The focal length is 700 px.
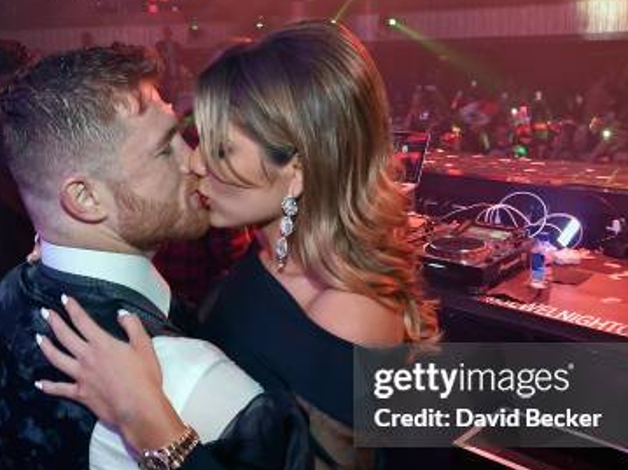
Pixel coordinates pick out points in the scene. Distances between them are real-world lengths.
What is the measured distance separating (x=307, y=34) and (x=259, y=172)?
0.91 feet

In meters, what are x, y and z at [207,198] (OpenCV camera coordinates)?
(-0.22, -0.07, 1.41)

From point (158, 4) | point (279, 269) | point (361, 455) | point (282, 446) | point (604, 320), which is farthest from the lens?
point (158, 4)

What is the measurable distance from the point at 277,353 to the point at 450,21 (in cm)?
984

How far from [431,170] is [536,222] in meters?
0.61

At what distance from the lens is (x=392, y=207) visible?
1.45m

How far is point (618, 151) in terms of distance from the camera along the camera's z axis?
715cm

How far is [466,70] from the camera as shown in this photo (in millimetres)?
11739

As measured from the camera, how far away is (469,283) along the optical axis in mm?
2609

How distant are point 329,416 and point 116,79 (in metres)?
0.66

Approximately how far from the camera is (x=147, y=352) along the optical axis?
3.10 feet

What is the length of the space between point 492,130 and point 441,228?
549cm

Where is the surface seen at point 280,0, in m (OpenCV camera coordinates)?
(-0.56, -3.83, 11.74)

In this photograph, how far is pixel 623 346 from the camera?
2186mm

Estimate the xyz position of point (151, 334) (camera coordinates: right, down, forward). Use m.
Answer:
(-0.24, 0.15, 1.00)

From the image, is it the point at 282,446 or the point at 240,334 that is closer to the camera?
the point at 282,446

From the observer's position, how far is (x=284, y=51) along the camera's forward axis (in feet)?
4.43

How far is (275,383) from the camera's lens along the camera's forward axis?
1221mm

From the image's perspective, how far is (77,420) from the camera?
98cm

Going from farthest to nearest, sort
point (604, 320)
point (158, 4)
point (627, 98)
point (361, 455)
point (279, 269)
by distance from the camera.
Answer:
point (158, 4) > point (627, 98) > point (604, 320) > point (279, 269) > point (361, 455)

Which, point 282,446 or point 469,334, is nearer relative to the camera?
point 282,446

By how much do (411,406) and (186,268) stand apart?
927mm

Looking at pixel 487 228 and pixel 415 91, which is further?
pixel 415 91
